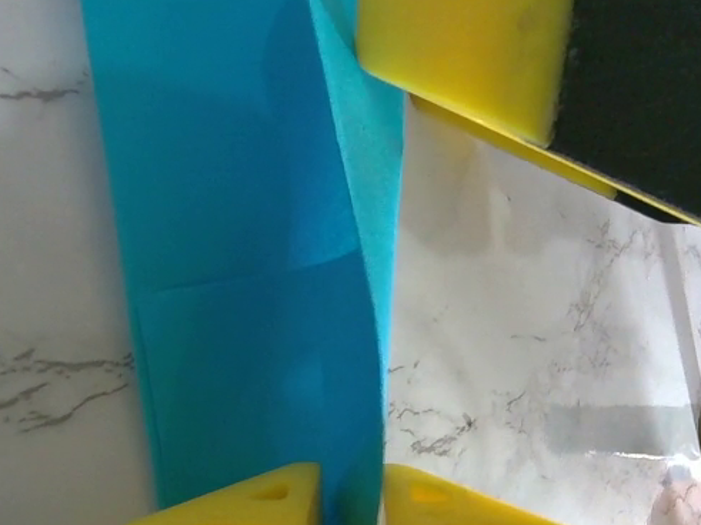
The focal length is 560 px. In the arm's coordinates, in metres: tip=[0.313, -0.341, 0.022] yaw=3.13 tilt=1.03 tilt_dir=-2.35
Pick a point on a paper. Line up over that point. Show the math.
Paper: at (232, 236)
Where the gripper would land: (349, 492)
Gap right in the image: about -0.020 m
Gap up in the image: about 0.043 m
Image right, in the arm's axes = (cos(yaw), sin(yaw)) = (cos(3.13), sin(3.13)) = (-1.000, 0.012)
Image up, in the arm's axes = (-sin(yaw), cos(yaw)) = (-0.012, -1.000)
Move = gap right * image right + gap up * image up = -0.020 * (-1.000, 0.012) + 0.043 * (-0.012, -1.000) = (0.019, -0.043) m
New position = tip + move = (0.313, -0.341) + (0.019, -0.043) = (0.332, -0.384) m
Distance to move = sqrt(0.019^2 + (-0.043)^2) = 0.047 m
Already lined up (within 0.02 m)? 0.047 >= 0.02, so no
